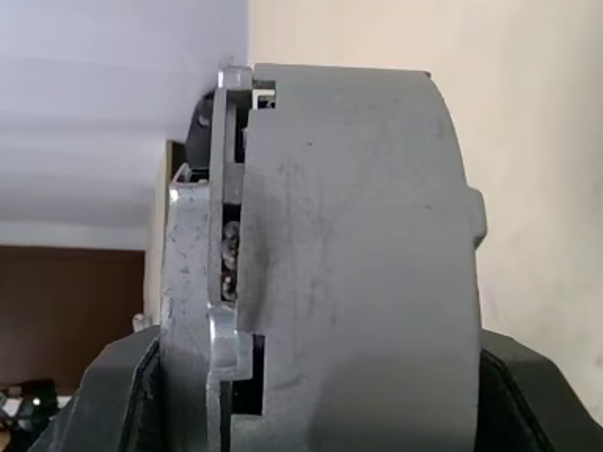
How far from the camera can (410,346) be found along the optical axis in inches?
2.85

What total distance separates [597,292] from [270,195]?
0.468 feet

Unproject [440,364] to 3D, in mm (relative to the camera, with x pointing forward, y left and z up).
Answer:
(72, -16, -16)

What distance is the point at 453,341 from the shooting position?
73mm

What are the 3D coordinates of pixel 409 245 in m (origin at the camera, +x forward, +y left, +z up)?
(0.077, -0.013, -0.003)

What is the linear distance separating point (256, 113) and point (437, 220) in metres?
0.029

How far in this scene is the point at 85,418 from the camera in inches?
2.57

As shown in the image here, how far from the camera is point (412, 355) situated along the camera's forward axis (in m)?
0.072

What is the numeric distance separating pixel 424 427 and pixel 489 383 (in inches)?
0.56

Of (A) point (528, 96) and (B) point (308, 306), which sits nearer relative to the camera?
(B) point (308, 306)

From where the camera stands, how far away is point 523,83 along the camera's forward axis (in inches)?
9.26

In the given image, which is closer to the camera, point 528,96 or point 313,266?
point 313,266

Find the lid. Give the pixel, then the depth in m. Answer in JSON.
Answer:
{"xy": [195, 320], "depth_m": 0.078}

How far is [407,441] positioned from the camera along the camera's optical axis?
0.233 feet

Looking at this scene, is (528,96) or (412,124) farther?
(528,96)

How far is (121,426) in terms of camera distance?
64 millimetres

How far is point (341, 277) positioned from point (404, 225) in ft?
0.035

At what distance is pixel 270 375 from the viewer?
0.071m
